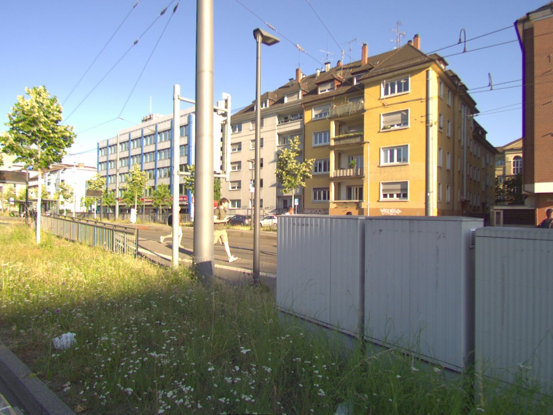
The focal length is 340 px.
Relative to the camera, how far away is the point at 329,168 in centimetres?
4138

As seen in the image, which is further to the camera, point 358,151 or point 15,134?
point 358,151

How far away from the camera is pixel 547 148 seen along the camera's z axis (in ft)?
90.4

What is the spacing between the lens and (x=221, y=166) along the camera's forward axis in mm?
52676

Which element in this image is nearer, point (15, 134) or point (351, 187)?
point (15, 134)

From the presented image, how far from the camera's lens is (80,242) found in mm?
10694

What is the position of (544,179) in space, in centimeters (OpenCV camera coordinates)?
(2011, -206, 2764)

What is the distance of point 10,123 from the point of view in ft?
35.1

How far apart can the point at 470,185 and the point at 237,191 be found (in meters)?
31.0

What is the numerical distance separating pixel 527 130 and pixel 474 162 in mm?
20086

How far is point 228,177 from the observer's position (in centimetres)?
5162

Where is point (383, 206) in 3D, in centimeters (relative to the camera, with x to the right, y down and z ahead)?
(1037, -5, 3451)

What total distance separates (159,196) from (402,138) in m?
38.1

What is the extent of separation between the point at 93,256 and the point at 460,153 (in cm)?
4091

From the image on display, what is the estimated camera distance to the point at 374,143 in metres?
35.2

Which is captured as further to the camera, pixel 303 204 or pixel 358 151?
pixel 303 204

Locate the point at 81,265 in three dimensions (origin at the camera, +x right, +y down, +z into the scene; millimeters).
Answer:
(-4969, 1443, 8442)

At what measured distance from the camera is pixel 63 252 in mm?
9482

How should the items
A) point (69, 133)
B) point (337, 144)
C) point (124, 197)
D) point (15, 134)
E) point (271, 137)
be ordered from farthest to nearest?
point (124, 197) > point (271, 137) > point (337, 144) > point (69, 133) > point (15, 134)

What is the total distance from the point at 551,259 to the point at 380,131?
34.6m

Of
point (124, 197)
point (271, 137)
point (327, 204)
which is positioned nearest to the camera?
point (327, 204)

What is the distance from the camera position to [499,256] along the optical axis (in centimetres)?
237

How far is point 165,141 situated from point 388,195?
142 ft
